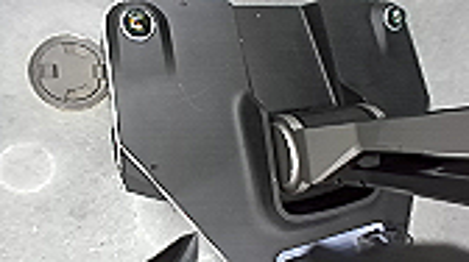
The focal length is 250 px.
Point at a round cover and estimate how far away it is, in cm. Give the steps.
Position in the image: (68, 71)
Edge pixels: (67, 34), (67, 107)
Apparent span = 107 - 34 = 73 px
Actual span: about 18.2 cm
Depth = focal length * actual span / apparent span = 250 * 18.2 / 73 = 62.3 cm
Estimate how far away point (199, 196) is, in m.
0.388
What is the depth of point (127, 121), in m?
0.387
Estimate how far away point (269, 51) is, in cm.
51.7
